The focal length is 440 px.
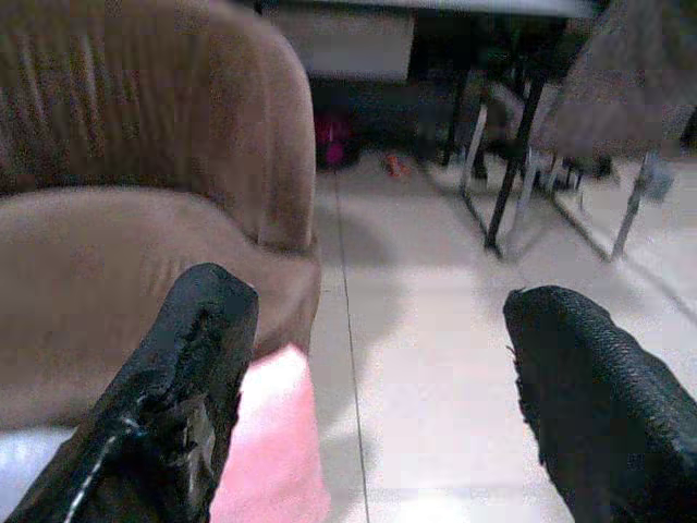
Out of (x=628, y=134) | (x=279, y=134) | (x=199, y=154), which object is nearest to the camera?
(x=279, y=134)

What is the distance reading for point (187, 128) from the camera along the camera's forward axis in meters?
0.808

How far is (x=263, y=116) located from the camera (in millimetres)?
674

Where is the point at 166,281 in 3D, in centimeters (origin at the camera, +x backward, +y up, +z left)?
(-63.1, -3.5, 25.8)

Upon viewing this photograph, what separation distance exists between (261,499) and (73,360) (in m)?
0.291

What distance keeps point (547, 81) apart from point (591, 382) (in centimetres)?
122.7

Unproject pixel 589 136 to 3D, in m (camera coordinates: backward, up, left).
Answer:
(-1.112, 0.304, -0.612)

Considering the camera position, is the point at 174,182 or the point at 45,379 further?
the point at 174,182

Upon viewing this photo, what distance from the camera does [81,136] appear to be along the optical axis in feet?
2.696

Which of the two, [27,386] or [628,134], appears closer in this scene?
[27,386]

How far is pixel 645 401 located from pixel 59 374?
0.612 m

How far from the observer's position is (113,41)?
0.789 meters

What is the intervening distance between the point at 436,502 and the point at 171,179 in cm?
78.5

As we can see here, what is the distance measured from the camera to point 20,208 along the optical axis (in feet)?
2.567

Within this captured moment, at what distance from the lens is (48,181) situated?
854 millimetres

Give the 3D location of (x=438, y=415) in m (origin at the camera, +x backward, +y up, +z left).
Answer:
(-0.928, -0.333, -0.191)

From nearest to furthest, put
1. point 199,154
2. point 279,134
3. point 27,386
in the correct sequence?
point 27,386 → point 279,134 → point 199,154

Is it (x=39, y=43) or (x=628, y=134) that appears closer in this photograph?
(x=39, y=43)

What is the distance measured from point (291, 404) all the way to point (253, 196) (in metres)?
0.324

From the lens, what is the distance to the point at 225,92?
2.397ft

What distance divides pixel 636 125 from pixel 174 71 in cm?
105.8

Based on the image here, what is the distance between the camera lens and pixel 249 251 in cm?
73.6

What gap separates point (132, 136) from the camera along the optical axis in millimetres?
829
